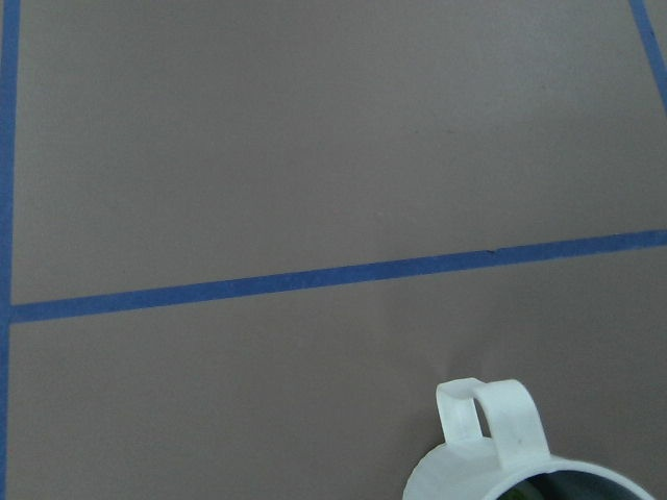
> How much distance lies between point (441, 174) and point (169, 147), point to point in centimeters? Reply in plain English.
My estimate is 16.0 cm.
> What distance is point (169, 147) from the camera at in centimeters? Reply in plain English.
Point (169, 147) sits about 28.3 cm away.
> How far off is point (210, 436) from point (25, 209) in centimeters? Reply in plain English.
16.2 cm
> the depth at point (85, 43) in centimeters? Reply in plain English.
The camera is 29.7 cm from point (85, 43).
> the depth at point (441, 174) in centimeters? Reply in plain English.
Depth: 28.6 cm.
